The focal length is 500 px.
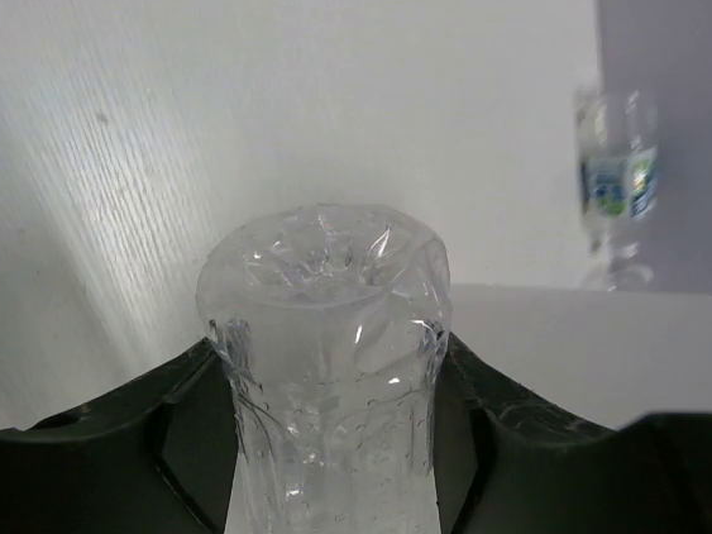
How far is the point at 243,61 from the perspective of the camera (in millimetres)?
306

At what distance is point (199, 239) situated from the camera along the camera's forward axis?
30.0cm

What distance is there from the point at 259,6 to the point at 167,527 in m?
0.31

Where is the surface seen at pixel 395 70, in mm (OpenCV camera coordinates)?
(30, -152, 386)

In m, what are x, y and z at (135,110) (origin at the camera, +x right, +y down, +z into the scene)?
(-0.120, -0.085, 0.269)

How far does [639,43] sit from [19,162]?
61.1 centimetres

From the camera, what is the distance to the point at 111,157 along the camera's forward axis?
26.4 cm

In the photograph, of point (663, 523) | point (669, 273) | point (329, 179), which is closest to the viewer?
point (663, 523)

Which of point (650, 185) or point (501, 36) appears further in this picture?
point (650, 185)

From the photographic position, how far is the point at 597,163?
0.57 meters

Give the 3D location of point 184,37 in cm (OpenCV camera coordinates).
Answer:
(-9.7, -13.0, 28.1)

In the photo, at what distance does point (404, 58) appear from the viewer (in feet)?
1.28

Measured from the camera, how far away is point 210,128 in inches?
11.70

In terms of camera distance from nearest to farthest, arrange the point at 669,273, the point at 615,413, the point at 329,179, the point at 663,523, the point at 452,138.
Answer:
the point at 663,523 → the point at 615,413 → the point at 329,179 → the point at 452,138 → the point at 669,273

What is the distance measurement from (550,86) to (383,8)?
0.24 metres

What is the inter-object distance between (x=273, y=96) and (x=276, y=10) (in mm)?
53

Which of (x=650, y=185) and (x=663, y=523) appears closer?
(x=663, y=523)

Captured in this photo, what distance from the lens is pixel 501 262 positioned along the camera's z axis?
0.51m

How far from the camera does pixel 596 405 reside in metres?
0.21

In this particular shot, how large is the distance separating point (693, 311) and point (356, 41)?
274mm

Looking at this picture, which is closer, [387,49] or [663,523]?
[663,523]

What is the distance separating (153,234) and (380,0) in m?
0.24

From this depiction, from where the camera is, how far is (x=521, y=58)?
489 mm
